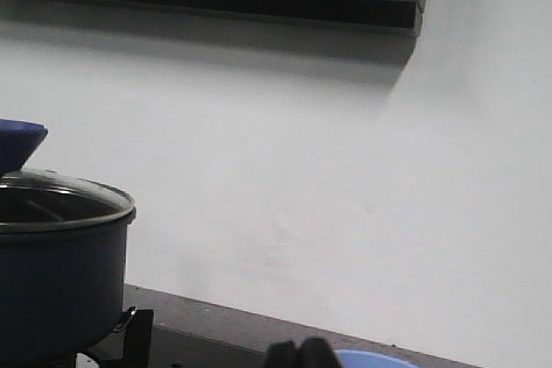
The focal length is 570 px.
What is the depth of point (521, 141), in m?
0.530
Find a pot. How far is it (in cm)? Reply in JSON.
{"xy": [26, 245], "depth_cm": 31.2}
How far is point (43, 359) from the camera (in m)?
0.336
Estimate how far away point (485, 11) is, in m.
0.520
